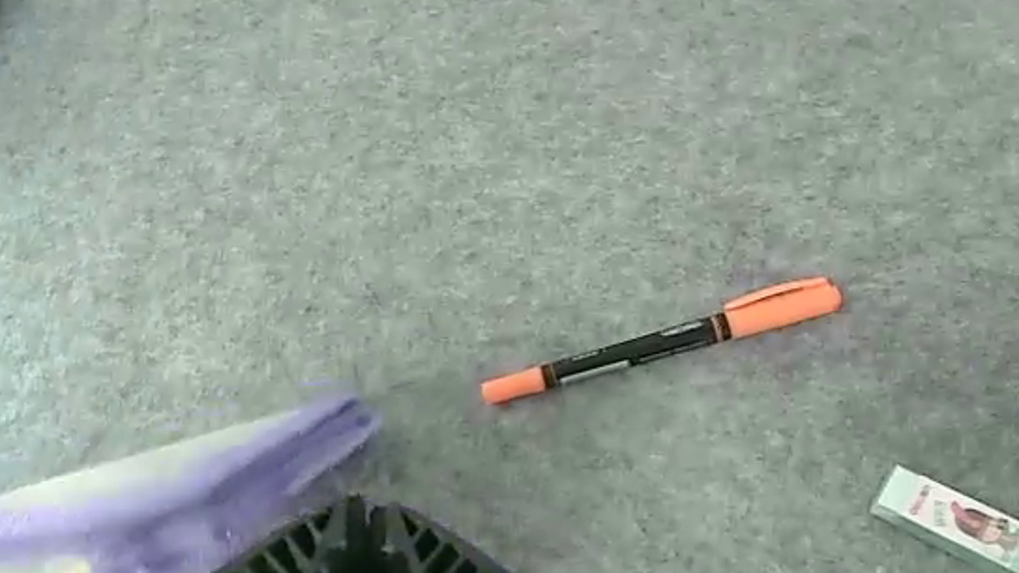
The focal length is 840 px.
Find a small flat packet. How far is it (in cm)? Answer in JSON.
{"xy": [945, 519], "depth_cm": 29.0}
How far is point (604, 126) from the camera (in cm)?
38.3
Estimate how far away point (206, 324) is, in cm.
40.6
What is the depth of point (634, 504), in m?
0.32
